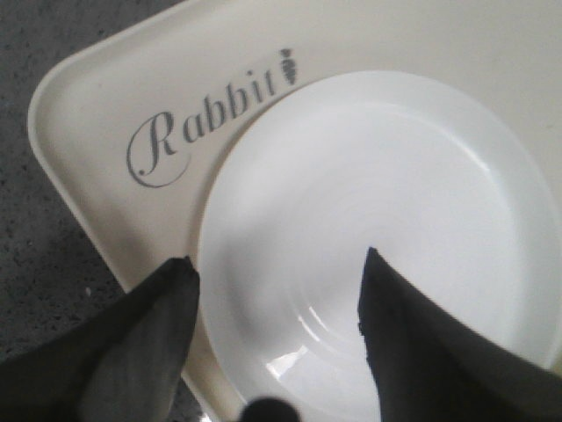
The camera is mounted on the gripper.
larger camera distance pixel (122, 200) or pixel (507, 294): Pixel (507, 294)
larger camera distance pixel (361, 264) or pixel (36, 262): Pixel (361, 264)
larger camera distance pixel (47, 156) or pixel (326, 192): Pixel (326, 192)
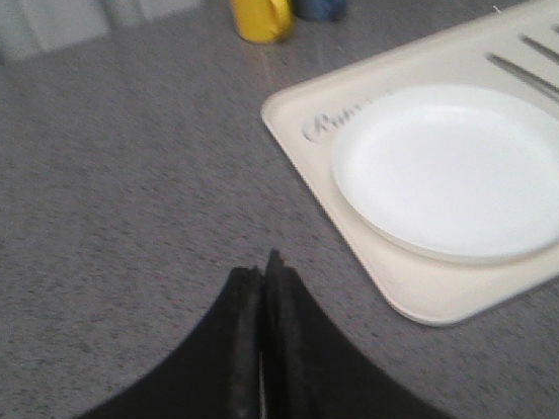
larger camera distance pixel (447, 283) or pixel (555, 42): Pixel (555, 42)
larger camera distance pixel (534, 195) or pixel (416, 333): Pixel (534, 195)
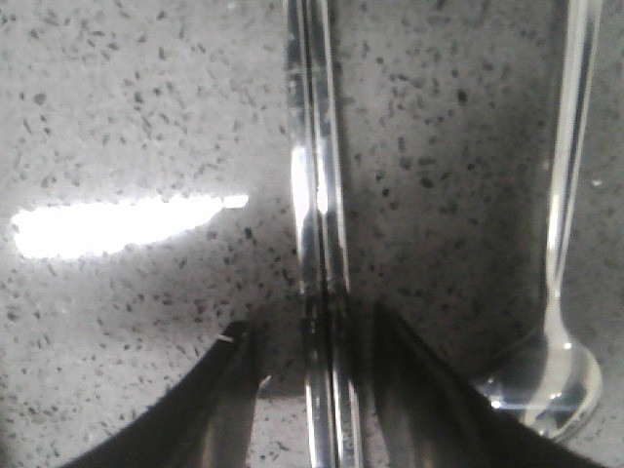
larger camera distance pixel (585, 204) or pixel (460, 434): Pixel (585, 204)
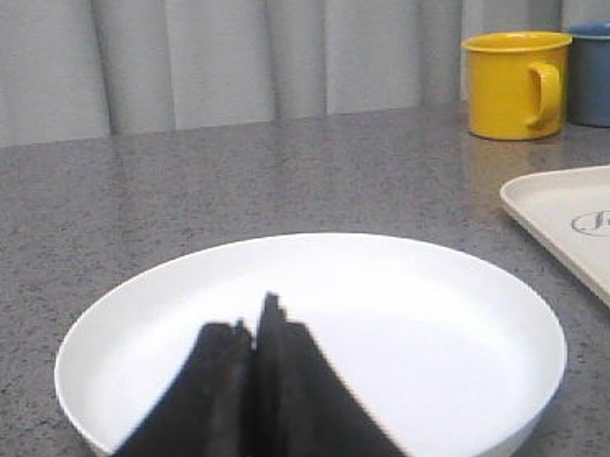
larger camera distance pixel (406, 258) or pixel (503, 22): Pixel (503, 22)
